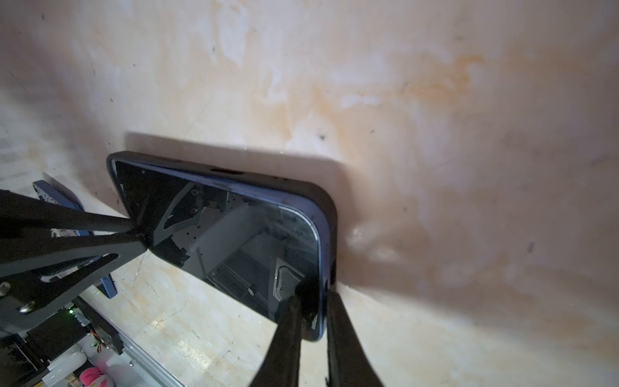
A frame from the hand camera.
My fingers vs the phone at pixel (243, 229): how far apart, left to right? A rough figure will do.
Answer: 3cm left
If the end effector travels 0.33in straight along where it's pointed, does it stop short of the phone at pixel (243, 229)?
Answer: yes
